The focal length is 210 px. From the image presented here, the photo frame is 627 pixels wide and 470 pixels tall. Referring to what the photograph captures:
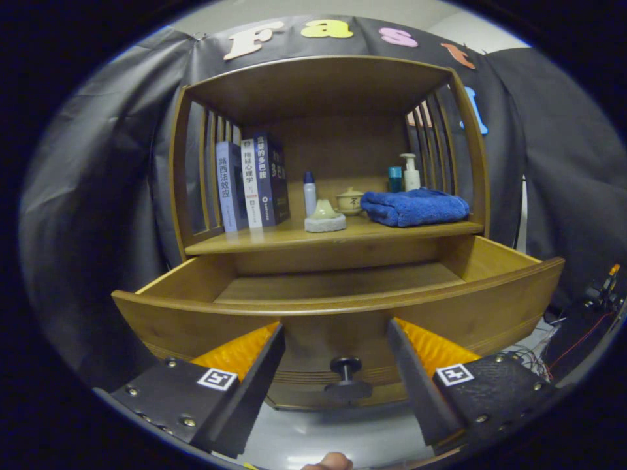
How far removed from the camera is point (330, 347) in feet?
0.469

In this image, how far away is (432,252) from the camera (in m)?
0.433

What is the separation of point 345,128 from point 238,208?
0.426m

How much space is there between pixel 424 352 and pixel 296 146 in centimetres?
66.5

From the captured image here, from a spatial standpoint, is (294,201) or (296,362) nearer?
(296,362)

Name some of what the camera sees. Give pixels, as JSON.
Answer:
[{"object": "small knob", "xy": [345, 367]}]

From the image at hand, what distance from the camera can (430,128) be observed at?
43.6cm

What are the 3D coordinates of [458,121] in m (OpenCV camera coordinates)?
(0.542, -0.525, 0.568)

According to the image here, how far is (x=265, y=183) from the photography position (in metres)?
0.489

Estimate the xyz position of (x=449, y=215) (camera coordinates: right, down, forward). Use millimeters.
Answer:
(231, -41, 312)

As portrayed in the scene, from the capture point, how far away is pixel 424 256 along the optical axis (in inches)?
17.18

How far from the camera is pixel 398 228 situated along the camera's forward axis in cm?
33.0

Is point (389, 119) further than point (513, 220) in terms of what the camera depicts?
No

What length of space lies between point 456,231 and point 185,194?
1.558ft

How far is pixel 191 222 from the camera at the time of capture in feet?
1.165

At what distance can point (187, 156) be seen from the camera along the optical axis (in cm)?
60.8

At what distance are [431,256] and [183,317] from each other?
482mm

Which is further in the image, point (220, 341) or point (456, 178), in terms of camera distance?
point (456, 178)
